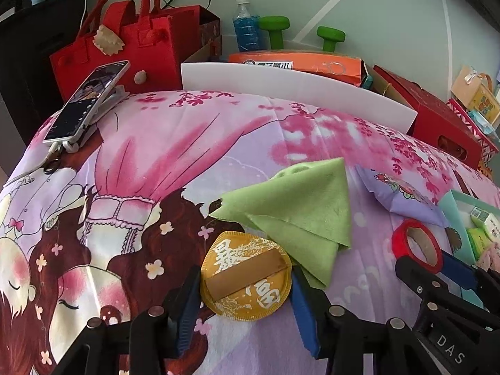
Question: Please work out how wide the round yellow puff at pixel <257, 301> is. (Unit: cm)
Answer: 4.9

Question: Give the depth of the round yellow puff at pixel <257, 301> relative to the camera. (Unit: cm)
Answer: 10.3

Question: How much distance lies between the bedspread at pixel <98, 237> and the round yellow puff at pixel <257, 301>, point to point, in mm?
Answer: 125

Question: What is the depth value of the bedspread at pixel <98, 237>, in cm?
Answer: 13.5

